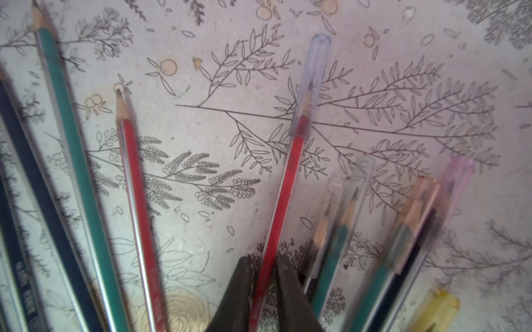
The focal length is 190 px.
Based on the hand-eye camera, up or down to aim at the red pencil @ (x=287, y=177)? Up.
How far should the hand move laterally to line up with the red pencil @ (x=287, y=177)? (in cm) Right: 1.2 centimetres.
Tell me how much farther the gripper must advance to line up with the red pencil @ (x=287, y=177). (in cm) 2.1 centimetres.
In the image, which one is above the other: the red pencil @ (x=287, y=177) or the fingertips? The red pencil @ (x=287, y=177).
